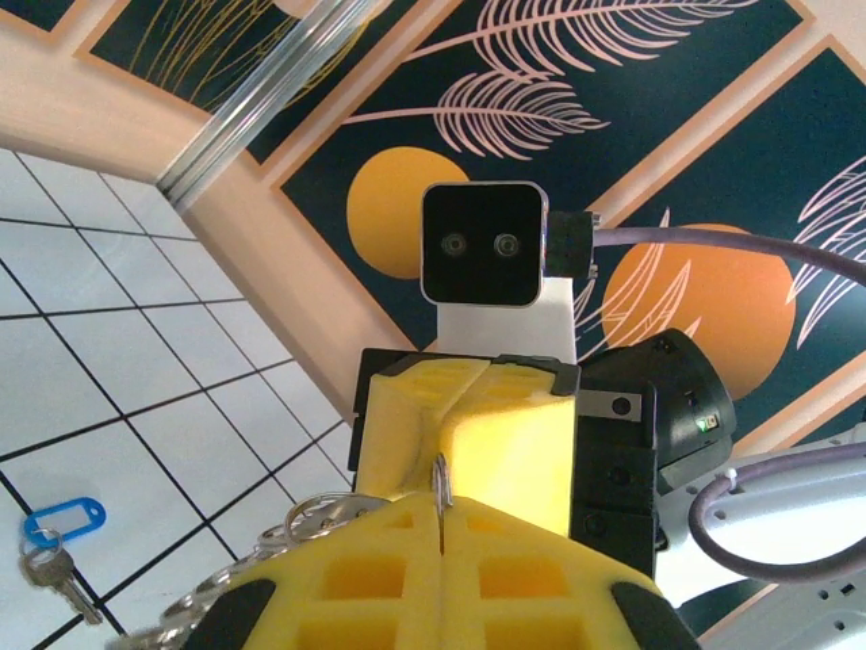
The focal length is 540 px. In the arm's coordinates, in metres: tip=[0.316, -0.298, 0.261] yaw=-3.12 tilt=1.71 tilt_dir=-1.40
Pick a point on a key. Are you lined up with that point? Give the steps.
Key: at (52, 572)
Where the gripper would land, going straight down: below the picture
Error right in the picture: about -0.039 m
Error up in the picture: about 0.158 m
Picture right, in the arm's axes = (cos(yaw), sin(yaw)) = (cos(-3.12), sin(-3.12)) = (-1.000, -0.022)
Picture up, in the arm's axes = (-sin(yaw), cos(yaw)) = (0.022, -1.000)
Move = error right * picture right + error up * picture up = -0.039 * (-1.000, -0.022) + 0.158 * (0.022, -1.000) = (0.042, -0.157) m
Target = tip + move = (0.316, -0.298) + (0.042, -0.157) = (0.358, -0.455) m
Distance to move = sqrt(0.042^2 + (-0.157)^2) = 0.163 m
Lined up (within 0.02 m)? 0.163 >= 0.02, so no
